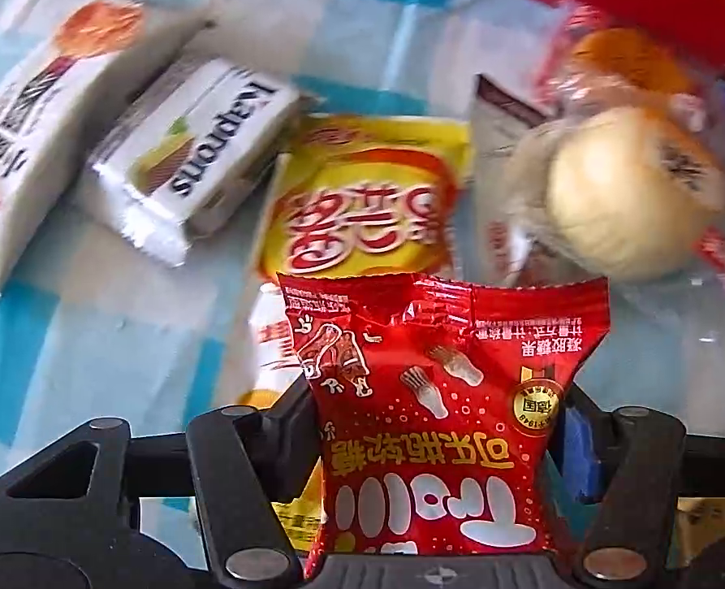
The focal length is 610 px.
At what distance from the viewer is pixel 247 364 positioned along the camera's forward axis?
0.615 feet

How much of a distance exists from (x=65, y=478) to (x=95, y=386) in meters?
0.106

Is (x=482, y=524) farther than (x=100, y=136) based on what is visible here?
No

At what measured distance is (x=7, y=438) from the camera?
175 mm

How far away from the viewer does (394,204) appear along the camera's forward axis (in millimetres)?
194

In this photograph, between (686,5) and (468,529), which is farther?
(686,5)

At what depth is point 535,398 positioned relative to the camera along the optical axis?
0.122 metres

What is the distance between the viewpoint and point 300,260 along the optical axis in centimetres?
19.1

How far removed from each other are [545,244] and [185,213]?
11.1 centimetres

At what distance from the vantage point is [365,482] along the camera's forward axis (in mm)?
130

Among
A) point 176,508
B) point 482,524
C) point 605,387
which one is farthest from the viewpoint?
point 605,387

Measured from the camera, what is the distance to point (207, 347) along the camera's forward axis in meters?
0.191

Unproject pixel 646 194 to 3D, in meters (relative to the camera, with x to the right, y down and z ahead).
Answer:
(0.081, -0.028, 0.159)

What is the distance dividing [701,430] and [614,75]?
5.55 inches

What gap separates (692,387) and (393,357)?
12.9 centimetres

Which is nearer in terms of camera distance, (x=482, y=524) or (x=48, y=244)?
(x=482, y=524)

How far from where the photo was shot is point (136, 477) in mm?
92

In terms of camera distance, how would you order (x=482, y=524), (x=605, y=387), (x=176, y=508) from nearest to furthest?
(x=482, y=524), (x=176, y=508), (x=605, y=387)

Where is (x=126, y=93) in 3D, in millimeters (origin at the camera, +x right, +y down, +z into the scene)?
(-91, -74, 209)

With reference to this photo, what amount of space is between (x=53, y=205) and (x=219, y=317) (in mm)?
81

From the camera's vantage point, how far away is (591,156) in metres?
0.161

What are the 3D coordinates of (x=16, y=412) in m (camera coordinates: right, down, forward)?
(-0.117, 0.041, 0.179)
